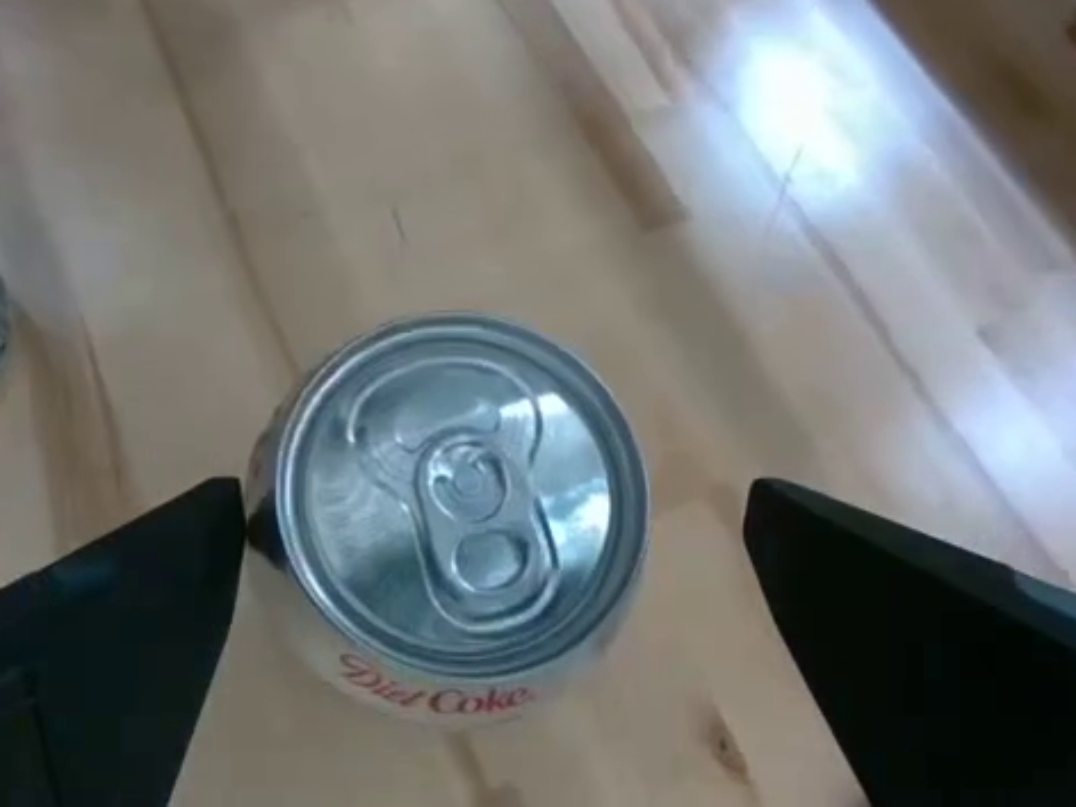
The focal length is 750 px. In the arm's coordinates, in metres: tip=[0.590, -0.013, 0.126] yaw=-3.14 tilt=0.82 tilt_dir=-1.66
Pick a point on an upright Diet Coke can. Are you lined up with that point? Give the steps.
Upright Diet Coke can: pixel (454, 527)
Spot straight below the gripper: (515, 516)
Gap right in the image ≈ -0.010 m
Gap up in the image ≈ -0.003 m
Image right, in the arm's axes = (cos(yaw), sin(yaw)) = (cos(-3.14), sin(-3.14)) = (-1.000, -0.002)
Image up, in the arm's axes = (-sin(yaw), cos(yaw)) = (0.002, -1.000)
Move = gap right · image right + gap up · image up = -0.010 · (-1.000, -0.002) + (-0.003) · (0.002, -1.000) = (0.010, 0.003) m
New position = tip + move = (0.590, -0.013) + (0.010, 0.003) = (0.600, -0.010) m
Length of the move = √(0.010² + 0.003²) = 0.010 m
Lined up (within 0.02 m)? 0.010 < 0.02, so yes
